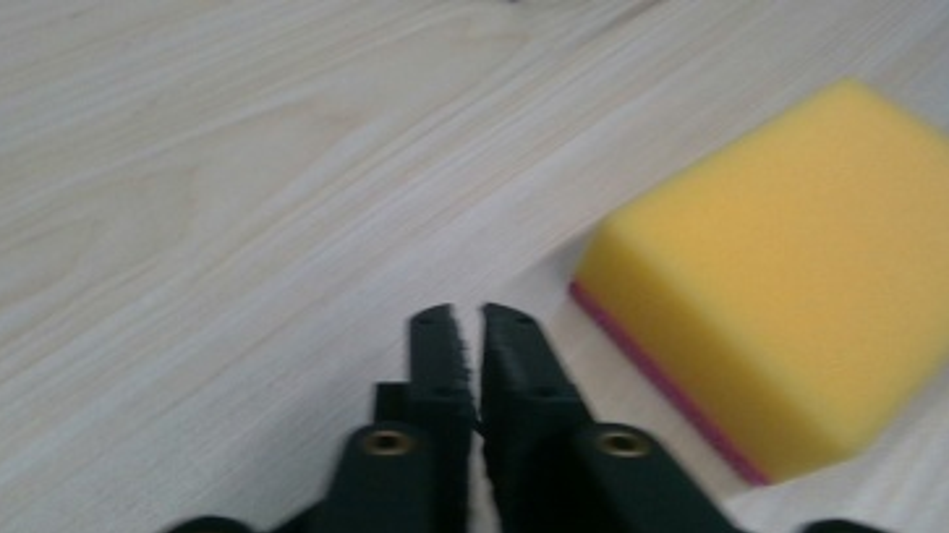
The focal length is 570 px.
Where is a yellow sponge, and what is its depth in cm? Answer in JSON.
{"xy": [775, 280], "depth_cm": 12.9}
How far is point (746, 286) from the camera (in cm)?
12.8
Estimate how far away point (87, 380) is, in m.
0.136
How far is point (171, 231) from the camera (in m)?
0.160
